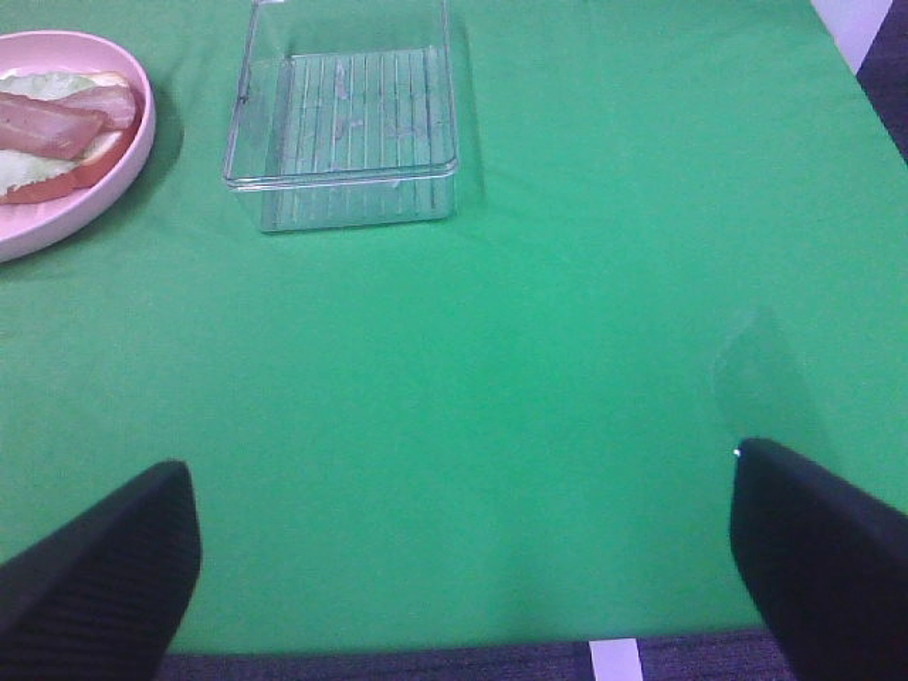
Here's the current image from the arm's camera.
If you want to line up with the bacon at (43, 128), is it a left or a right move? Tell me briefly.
Left, no doubt.
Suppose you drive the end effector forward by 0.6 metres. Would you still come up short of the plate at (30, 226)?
Nope.
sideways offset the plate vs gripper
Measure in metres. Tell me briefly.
0.233 metres to the left.
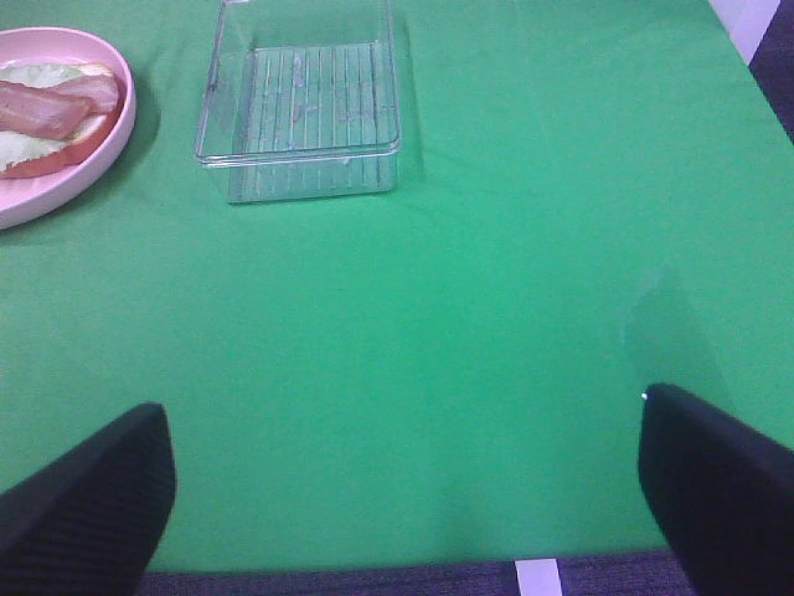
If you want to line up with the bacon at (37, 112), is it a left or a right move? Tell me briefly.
Left, no doubt.
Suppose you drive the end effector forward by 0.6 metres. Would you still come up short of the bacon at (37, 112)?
Nope.
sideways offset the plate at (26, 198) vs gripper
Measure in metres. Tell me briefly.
0.233 metres to the left.
